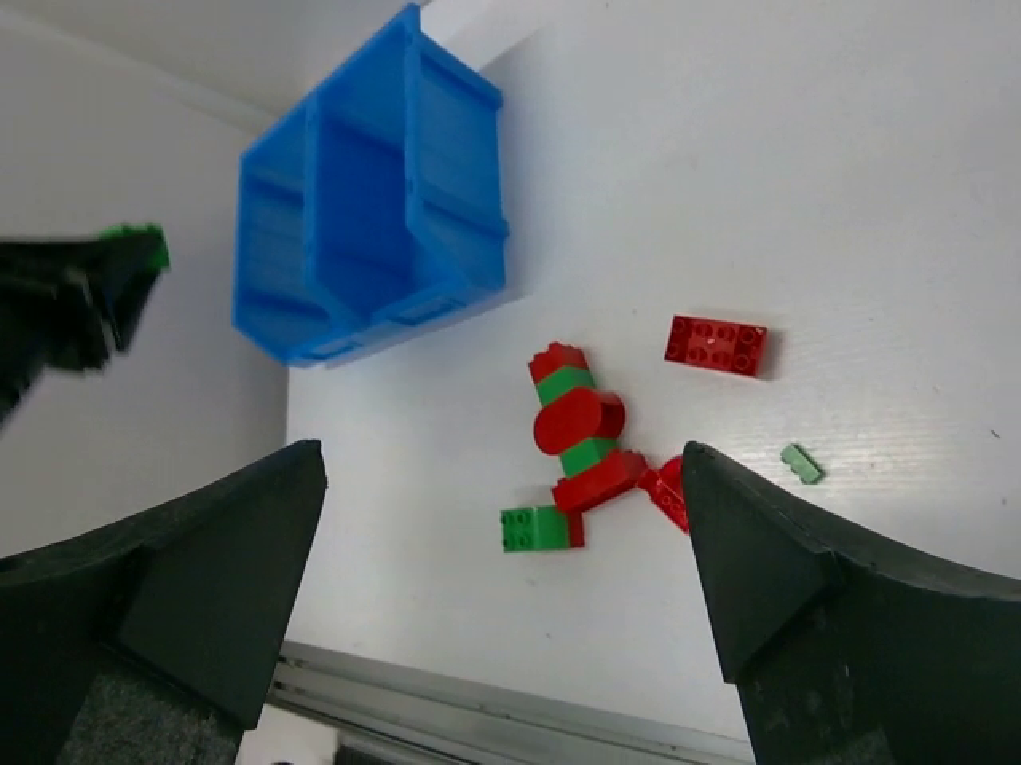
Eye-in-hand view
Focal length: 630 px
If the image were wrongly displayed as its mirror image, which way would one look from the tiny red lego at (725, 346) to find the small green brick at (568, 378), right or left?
right
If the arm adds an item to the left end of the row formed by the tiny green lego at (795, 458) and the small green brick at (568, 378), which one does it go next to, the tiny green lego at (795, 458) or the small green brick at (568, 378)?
the small green brick
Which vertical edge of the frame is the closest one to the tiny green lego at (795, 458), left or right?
right
